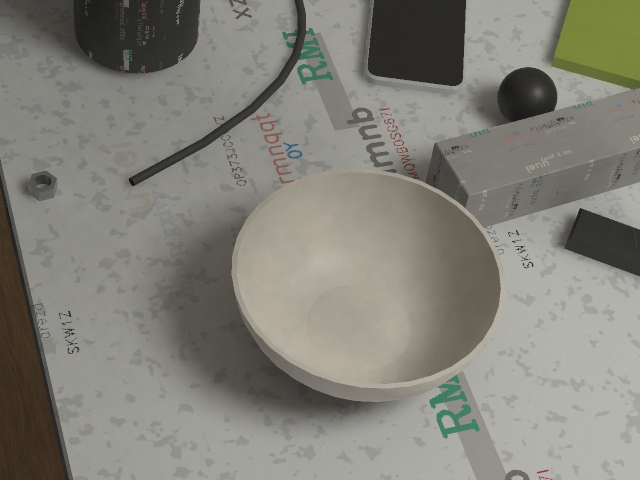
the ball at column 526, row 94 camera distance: 99.3 cm
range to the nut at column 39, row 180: 94.8 cm
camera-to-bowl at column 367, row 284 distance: 92.2 cm
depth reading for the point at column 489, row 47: 106.9 cm
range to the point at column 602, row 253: 94.7 cm
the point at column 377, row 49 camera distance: 104.5 cm
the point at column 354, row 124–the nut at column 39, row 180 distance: 21.1 cm
